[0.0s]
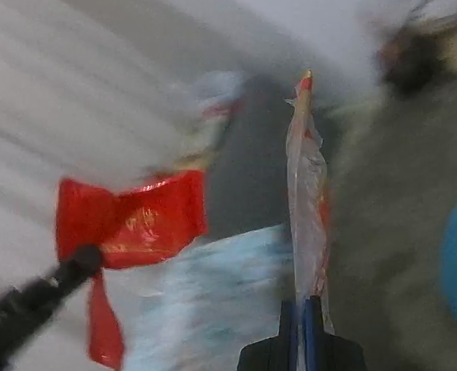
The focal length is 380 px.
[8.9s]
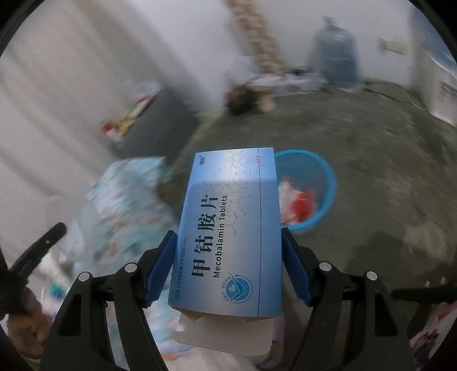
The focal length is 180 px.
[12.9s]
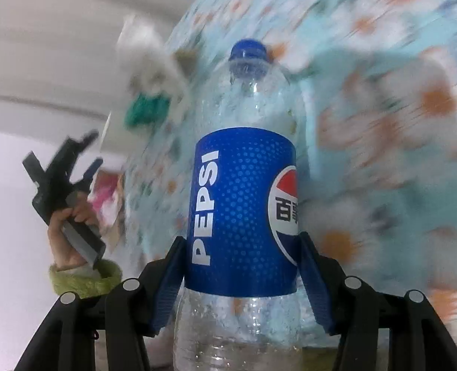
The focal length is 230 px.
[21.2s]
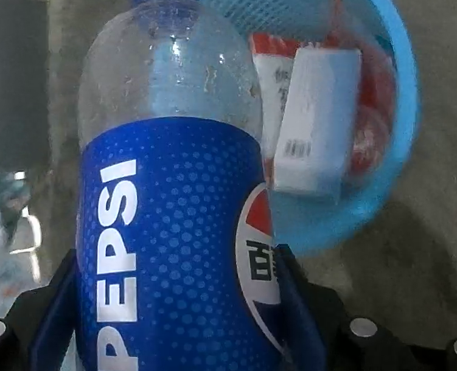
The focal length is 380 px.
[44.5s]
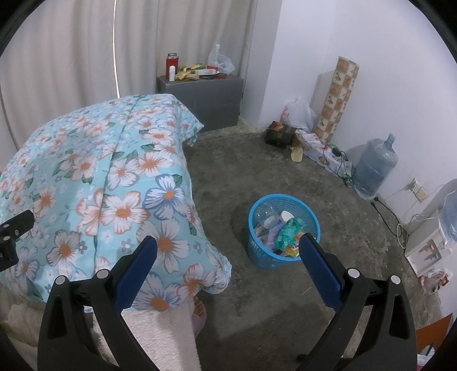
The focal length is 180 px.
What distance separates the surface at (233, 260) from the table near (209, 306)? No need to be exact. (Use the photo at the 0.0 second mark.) The distance is about 0.21 m.
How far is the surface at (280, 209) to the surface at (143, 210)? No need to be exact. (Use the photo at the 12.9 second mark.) 0.31 m or so.
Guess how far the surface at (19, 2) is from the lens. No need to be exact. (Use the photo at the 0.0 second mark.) The surface at (19, 2) sits about 1.24 m away.
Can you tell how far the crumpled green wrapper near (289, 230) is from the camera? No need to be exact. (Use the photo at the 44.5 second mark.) About 0.50 m.
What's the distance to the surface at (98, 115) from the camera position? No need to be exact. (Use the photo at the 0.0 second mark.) I'd say 1.38 m.
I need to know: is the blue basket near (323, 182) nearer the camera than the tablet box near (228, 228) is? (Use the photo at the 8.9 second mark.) no
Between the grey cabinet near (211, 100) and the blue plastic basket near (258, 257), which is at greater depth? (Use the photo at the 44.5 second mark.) The farther one is the grey cabinet.
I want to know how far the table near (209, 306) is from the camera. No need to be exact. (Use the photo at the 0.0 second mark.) I'd say 0.51 m.
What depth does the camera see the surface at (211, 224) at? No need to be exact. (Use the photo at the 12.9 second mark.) I'd estimate 0.10 m.
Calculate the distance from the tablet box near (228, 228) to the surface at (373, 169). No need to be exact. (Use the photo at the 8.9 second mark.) Around 0.71 m, point to point.
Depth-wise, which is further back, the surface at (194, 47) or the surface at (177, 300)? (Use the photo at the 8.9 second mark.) The surface at (194, 47).
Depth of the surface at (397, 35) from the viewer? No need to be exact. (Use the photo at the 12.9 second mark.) The camera is 0.09 m from the surface at (397, 35).
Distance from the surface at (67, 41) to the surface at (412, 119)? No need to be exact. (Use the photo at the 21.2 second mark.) ~0.95 m
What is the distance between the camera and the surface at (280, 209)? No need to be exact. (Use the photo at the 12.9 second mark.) Roughly 0.10 m from the viewpoint.
